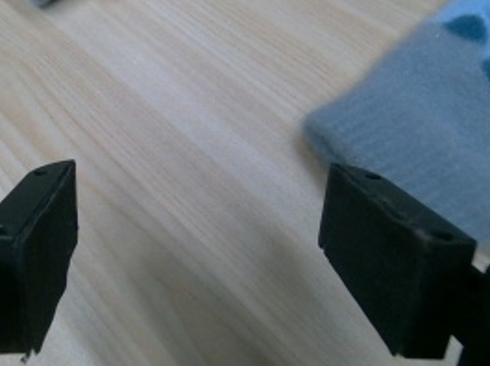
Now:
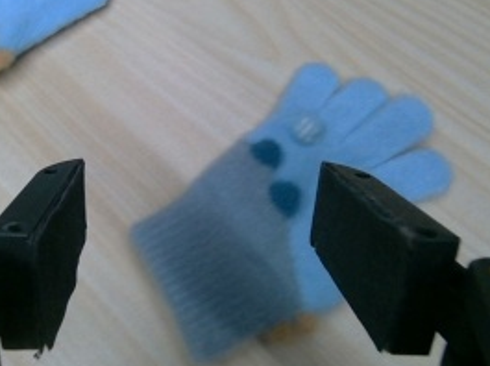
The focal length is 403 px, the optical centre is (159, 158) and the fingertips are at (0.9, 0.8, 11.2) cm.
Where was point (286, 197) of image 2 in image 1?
out of view
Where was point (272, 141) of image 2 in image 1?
[474, 16]
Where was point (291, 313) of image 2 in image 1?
out of view
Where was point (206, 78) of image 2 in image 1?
out of view
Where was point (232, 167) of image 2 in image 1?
[420, 50]
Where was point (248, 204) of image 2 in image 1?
[452, 86]
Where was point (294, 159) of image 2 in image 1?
out of view
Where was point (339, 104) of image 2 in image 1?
out of view
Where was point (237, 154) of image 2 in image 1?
[424, 36]
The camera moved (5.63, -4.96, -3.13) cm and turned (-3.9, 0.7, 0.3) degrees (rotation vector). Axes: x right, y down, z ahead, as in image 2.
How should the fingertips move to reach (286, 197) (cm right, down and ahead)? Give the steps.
In image 1: out of view, so can't triangulate
Depth by eye ≈ 15.4 cm
Right of the camera = (x − centre x) × depth ÷ focal length = (286 − 159) × 15.4 ÷ 403 = 4.9 cm
Down from the camera = (y − centre y) × depth ÷ focal length = (197 − 158) × 15.4 ÷ 403 = 1.5 cm
Offset = (right, down, depth) − fingertips = (4.9, 1.5, 15.4) − (0.9, 0.8, 11.2) = (4.0, 0.7, 4.2) cm
Is that point where the fingertips would close? no
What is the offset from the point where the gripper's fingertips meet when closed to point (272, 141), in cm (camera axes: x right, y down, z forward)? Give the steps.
In image 1: (474, 16)
Lens distortion: small
Without the rotation = (474, 16) rotated by (3.9, -0.7, -0.3) degrees = (474, -16)
Shift in x = 474 − 272 = 202 px
Pixels from centre = 474 − 159 = 315 px
Depth = (focal length × move right − pixels from centre × move ahead) ÷ shift = (403 × 5.63 − 315 × (-3.13)) ÷ 202 = (2268.89 − (-985.95)) ÷ 202 = 3254.84 ÷ 202 = 16.1 cm
Right of the camera = (x − centre x) × depth ÷ focal length = (272 − 159) × 16.1 ÷ 403 = 4.5 cm
Down from the camera = (y − centre y) × depth ÷ focal length = (141 − 158) × 16.1 ÷ 403 = -0.7 cm
Offset = (right, down, depth) − fingertips = (4.5, -0.7, 16.1) − (0.9, 0.8, 11.2) = (3.6, -1.5, 4.9) cm
Is that point where the fingertips would close? no
